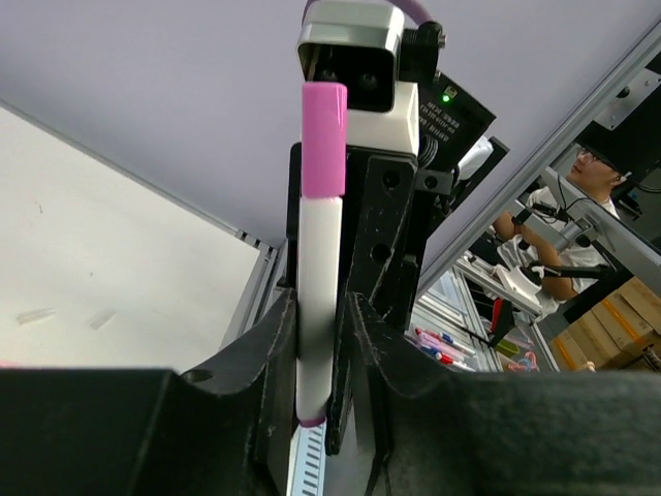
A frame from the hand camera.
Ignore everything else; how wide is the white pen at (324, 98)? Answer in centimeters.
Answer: 1.2 cm
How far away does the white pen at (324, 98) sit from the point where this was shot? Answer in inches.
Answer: 4.2 in
